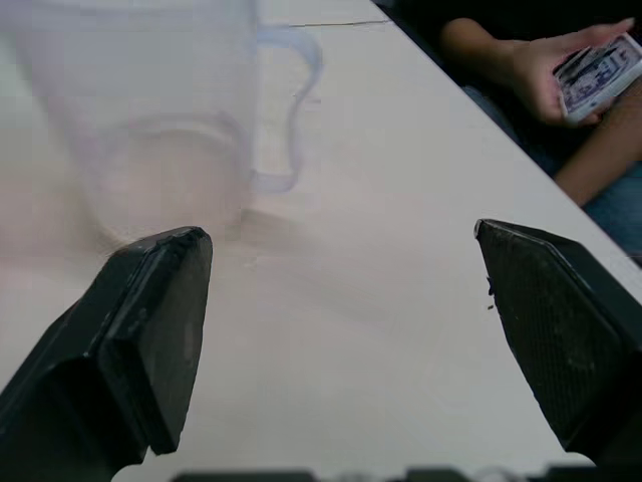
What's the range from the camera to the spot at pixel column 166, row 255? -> 7.2cm.
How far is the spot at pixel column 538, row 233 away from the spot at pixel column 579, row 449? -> 3.9cm.
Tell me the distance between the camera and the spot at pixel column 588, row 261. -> 6.9cm.
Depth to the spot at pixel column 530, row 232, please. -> 8.1cm.
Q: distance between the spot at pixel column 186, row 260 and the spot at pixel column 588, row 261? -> 7.4cm.
